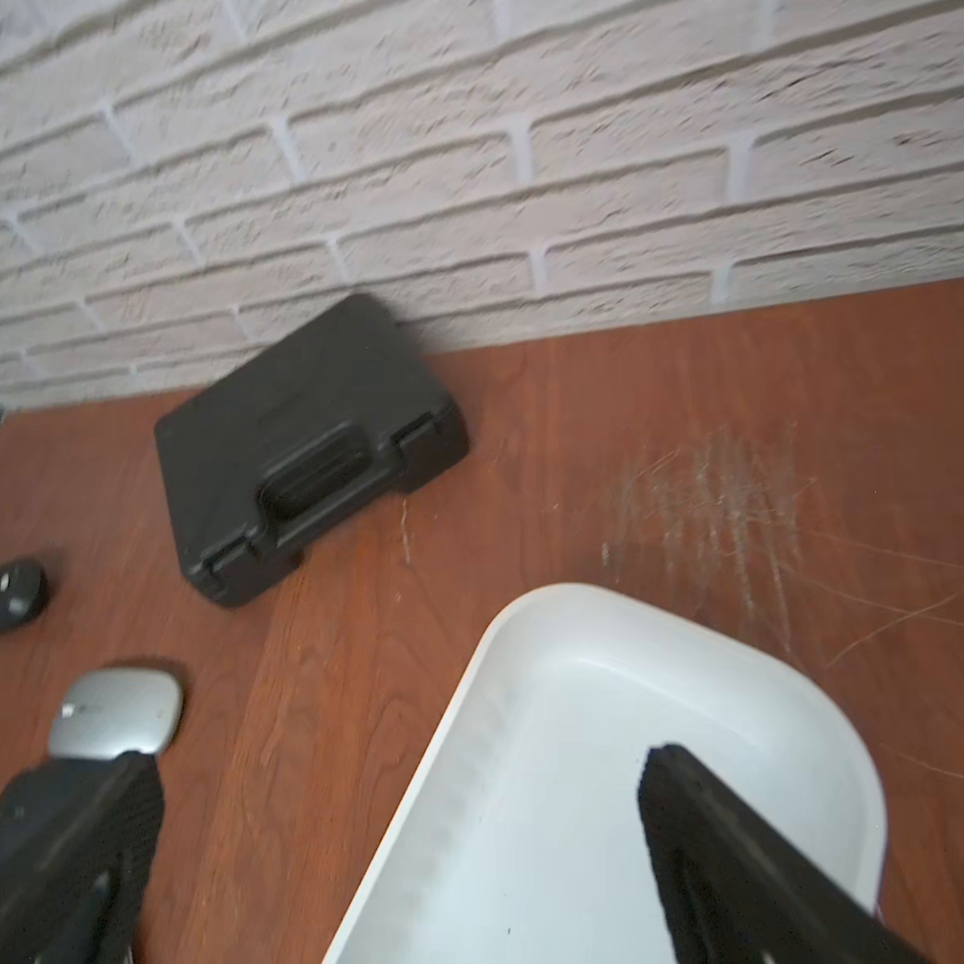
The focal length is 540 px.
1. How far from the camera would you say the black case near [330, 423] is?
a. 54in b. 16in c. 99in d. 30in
b. 16in
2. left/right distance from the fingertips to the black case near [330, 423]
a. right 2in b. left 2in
b. left 2in
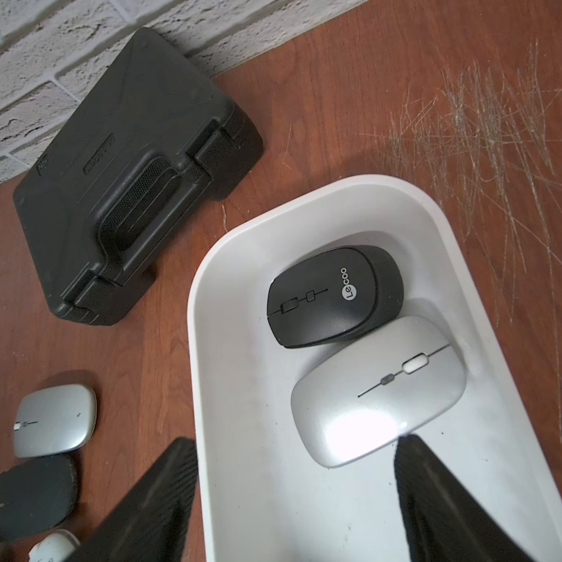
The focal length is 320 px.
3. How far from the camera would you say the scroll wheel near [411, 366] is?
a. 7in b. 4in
a. 7in
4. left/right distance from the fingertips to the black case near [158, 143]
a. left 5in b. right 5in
a. left 5in
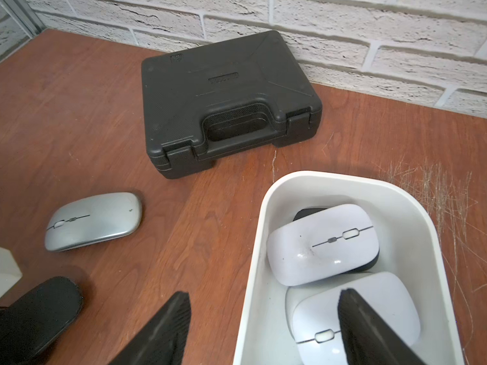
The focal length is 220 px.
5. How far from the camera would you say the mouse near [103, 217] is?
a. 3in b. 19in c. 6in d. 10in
d. 10in
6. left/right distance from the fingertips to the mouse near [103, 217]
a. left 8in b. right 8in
a. left 8in
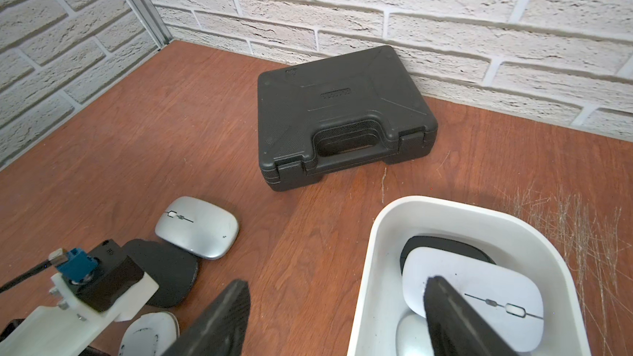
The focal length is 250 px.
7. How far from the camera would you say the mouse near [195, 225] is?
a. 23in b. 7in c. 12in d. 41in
c. 12in
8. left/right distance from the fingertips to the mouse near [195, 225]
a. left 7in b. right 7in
a. left 7in
